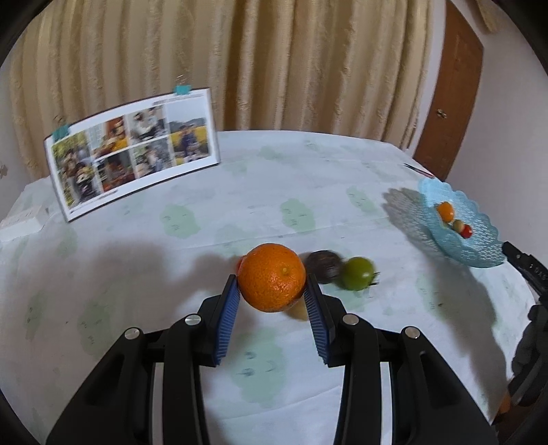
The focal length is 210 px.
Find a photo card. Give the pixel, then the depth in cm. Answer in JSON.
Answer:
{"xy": [133, 150], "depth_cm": 25.4}

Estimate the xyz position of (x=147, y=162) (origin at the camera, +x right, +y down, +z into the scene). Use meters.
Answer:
(-0.193, -0.098, 0.276)

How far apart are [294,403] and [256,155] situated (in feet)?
1.275

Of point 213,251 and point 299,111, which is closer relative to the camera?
point 213,251

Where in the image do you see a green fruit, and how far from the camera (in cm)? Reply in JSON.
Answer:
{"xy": [357, 272], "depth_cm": 18.4}

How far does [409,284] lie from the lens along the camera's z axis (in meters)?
0.203

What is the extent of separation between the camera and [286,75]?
24.25 inches

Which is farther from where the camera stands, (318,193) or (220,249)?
(318,193)

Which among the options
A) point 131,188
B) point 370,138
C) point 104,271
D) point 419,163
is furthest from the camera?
point 419,163

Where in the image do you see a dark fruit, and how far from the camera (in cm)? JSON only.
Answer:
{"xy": [324, 265], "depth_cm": 19.1}

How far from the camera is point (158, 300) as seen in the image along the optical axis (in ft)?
0.543

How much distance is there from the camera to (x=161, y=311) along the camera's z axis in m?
0.158

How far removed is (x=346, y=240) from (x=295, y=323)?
12.7cm

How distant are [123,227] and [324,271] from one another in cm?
24.7

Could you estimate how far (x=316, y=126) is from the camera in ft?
2.952

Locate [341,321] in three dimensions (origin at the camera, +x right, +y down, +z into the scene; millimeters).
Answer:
(28, 37, 73)

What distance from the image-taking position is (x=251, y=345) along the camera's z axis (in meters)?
0.149

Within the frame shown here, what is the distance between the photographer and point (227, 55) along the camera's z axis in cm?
55.8

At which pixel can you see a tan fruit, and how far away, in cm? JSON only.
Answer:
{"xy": [299, 310], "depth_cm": 15.8}

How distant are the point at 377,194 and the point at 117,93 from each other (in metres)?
0.885

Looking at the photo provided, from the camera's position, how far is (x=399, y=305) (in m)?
0.182
